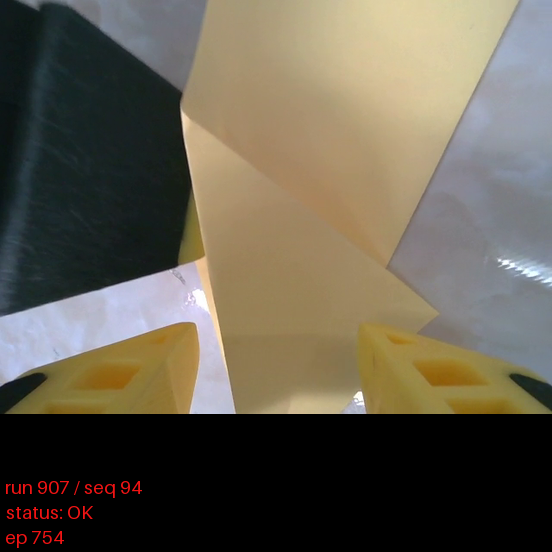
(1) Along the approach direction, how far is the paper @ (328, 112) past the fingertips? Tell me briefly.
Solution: 4.8 centimetres from the fingertips.
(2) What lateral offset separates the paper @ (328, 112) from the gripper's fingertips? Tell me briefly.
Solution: 1.7 centimetres to the right, more or less.
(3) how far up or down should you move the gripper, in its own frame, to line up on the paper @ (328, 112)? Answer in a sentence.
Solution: The paper @ (328, 112) is 5.3 centimetres up.
